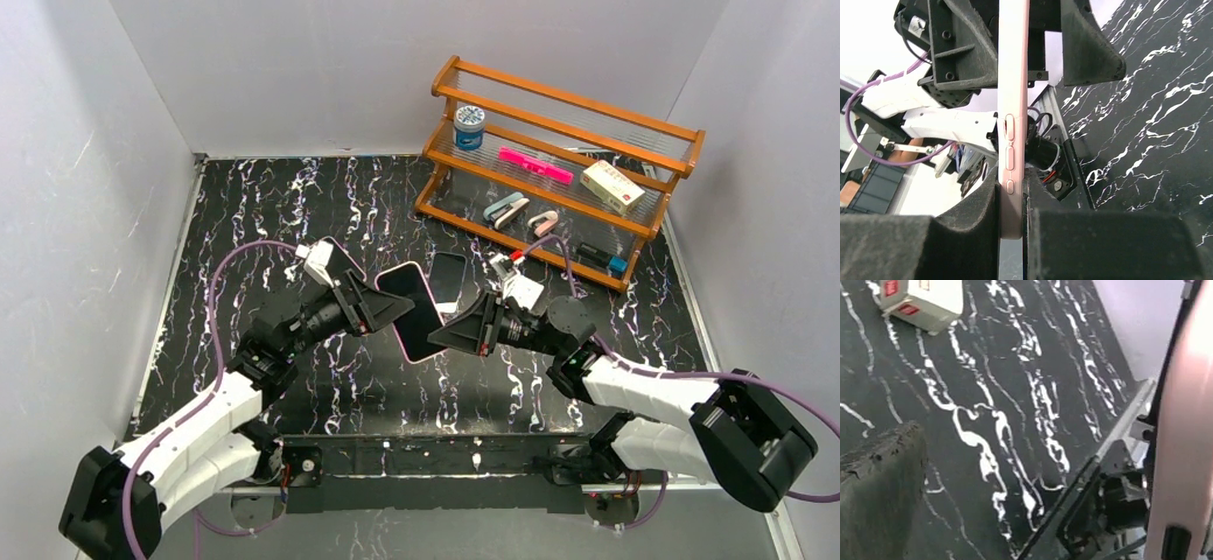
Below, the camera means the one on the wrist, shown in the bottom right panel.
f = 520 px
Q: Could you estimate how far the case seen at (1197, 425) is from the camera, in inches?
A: about 3.8 in
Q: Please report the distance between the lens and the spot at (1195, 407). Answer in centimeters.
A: about 9.4 cm
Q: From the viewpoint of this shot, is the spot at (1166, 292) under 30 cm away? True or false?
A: false
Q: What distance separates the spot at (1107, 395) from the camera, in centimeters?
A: about 67.5 cm
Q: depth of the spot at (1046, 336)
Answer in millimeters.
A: about 582 mm
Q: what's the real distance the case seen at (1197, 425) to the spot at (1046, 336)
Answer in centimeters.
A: about 49.6 cm
